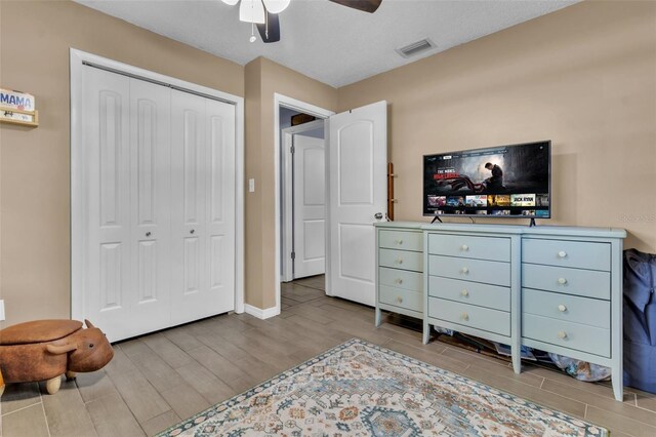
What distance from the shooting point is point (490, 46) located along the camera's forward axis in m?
2.69

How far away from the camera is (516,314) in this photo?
2.06m

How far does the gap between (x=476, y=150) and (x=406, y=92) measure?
1.11 meters

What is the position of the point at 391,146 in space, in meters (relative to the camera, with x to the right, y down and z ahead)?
(0.68, -0.78, 3.39)

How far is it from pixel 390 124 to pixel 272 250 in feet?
6.02

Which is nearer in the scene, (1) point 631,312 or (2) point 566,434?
(2) point 566,434

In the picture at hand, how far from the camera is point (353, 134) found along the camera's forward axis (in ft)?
11.4

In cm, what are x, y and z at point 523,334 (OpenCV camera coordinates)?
(129, 77, 207)

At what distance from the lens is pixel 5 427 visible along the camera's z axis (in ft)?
5.06

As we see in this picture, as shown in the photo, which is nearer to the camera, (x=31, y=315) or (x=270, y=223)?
(x=31, y=315)

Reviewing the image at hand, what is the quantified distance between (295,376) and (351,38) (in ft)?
8.86

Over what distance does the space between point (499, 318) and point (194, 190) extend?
2.71 m

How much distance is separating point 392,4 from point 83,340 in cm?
302

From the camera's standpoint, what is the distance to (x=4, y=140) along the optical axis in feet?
6.51

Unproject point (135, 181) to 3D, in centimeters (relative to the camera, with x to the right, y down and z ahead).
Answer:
(-157, -31, 257)

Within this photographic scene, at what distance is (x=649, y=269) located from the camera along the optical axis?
1.84 m

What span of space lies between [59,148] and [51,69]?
0.53 meters

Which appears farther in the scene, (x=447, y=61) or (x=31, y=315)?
(x=447, y=61)

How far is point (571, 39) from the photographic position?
230 cm

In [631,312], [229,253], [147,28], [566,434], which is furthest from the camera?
[229,253]

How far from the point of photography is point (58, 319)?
2088 millimetres

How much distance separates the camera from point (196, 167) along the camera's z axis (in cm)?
293

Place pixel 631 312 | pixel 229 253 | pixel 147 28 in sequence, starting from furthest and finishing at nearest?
1. pixel 229 253
2. pixel 147 28
3. pixel 631 312
